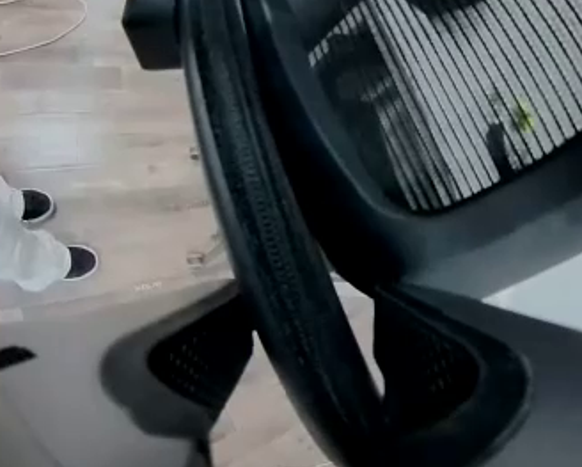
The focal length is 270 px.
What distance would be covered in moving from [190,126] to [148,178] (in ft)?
0.931

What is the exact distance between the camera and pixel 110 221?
85.2 centimetres

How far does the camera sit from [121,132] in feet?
2.883

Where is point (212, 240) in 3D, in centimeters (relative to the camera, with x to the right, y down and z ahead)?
(-30.1, 3.4, 104.1)

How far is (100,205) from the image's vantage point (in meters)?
0.834

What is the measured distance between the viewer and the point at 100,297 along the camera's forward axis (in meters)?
0.815

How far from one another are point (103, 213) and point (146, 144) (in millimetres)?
300

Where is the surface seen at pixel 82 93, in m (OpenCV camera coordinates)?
(-0.817, -0.467, 0.794)

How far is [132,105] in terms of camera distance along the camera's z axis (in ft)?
2.955

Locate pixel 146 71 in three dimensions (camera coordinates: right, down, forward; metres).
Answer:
(-0.642, -0.640, 0.930)

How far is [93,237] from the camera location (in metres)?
0.816

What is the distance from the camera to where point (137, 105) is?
913 millimetres

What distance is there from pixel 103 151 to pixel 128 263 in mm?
402

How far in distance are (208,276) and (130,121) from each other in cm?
65.7

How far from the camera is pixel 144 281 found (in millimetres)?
898

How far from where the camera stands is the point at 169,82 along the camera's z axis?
984 mm

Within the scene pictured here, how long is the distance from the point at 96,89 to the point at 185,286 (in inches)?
32.25

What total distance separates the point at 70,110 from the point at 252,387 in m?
1.232
